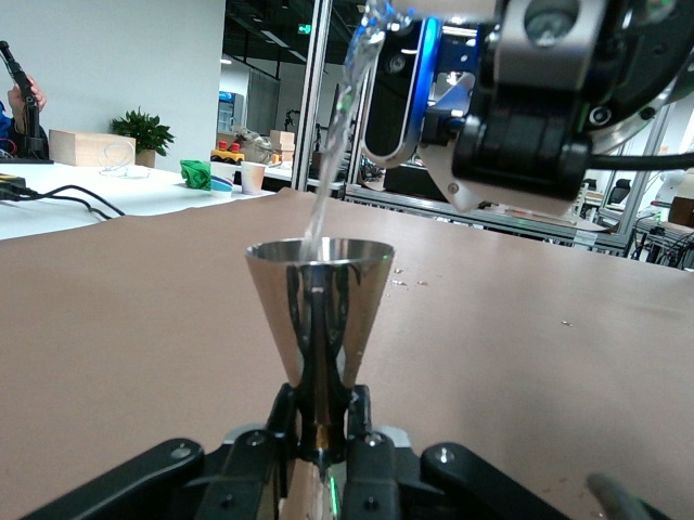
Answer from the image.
### Find the real distance, not the image one, between the point at (x=384, y=464) and the point at (x=152, y=275). (Unit: cm) A rough figure will do. Use a full sentence.
The direct distance between the point at (x=384, y=464) and the point at (x=152, y=275) works out to 43cm.

### Could you estimate how far the point at (x=538, y=354) is from the camera? (Unit: cm) A rough figure will do. Use a full sentence.
As far as I can tell, the point at (x=538, y=354) is 43cm from the camera.

### Depth ordering question: the point at (x=384, y=464) in front of the point at (x=478, y=179) relative to the camera? (Y/N)
Y

### What's the z-distance of the point at (x=152, y=275) from the camera? (Unit: cm) A rough figure will do. Use a full sentence.
From where the picture was taken, the point at (x=152, y=275) is about 47cm away.

### Pick the nearer of the point at (x=164, y=501) and the point at (x=35, y=95). Use a full sentence.
Of the point at (x=35, y=95) and the point at (x=164, y=501), the one nearer the lens is the point at (x=164, y=501).

### How far apart, point to point, are the point at (x=538, y=354) and the point at (x=478, y=179)? (Unit: cm) A rough figure will do. Use a full sentence.
The point at (x=478, y=179) lies at a distance from the point at (x=538, y=354) of about 30cm.

### I want to know how far the point at (x=514, y=485) is from the camera. (Unit: cm) A rough figure will do. Use a full sentence.
The range from the camera to the point at (x=514, y=485) is 10cm.

